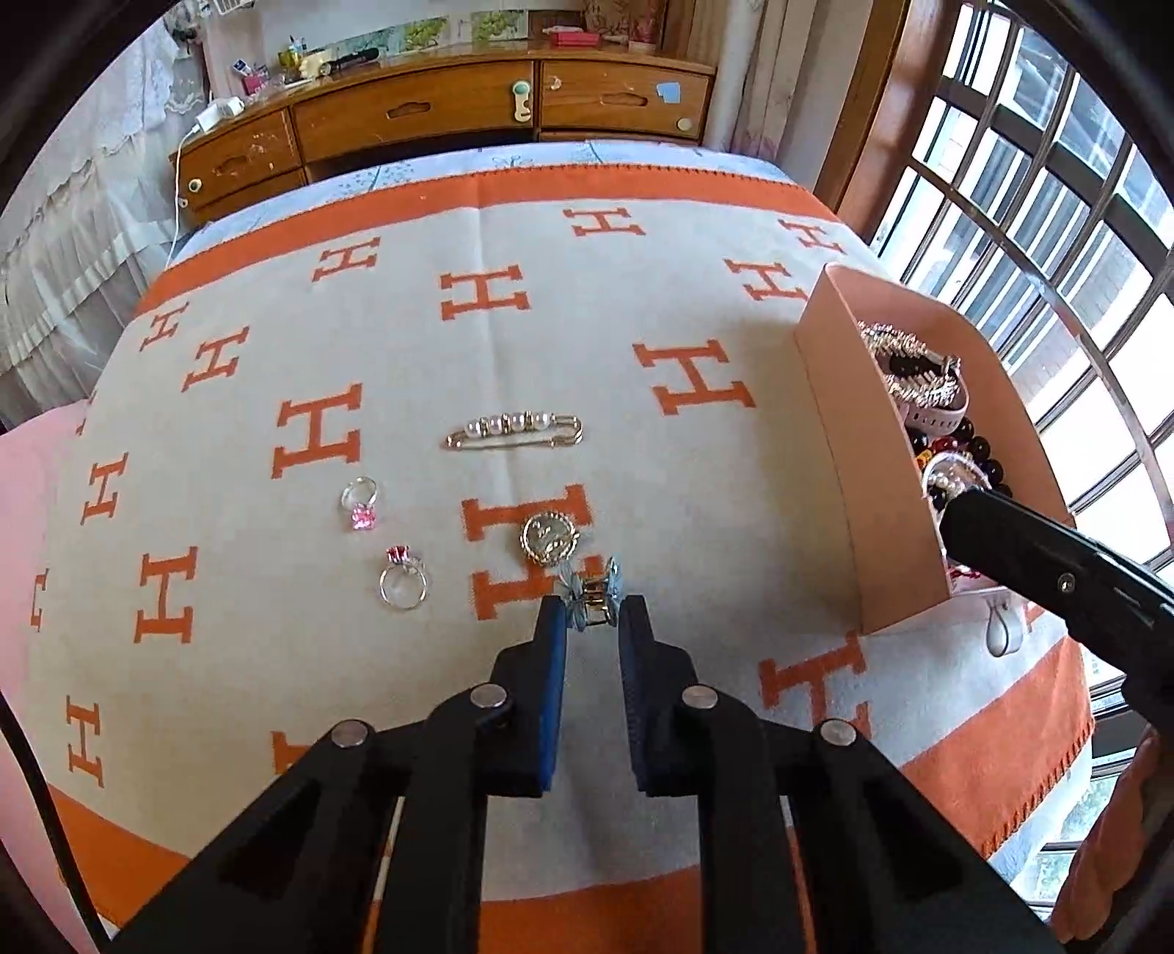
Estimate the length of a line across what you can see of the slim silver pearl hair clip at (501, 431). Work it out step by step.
True size ≈ 5.2 cm
Edges: (452, 433), (582, 428)
Size in the image = √((582 − 452)² + (433 − 428)²) = 130 px
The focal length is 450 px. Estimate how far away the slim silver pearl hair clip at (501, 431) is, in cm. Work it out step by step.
Depth = focal length × true size / size in the image = 450 × 5.2 / 130 = 18.0 cm
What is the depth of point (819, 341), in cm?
19.1
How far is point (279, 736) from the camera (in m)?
0.115
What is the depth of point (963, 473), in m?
0.156
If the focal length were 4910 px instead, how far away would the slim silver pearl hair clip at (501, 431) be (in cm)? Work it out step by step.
Depth = focal length × true size / size in the image = 4910 × 5.2 / 130 = 196.4 cm
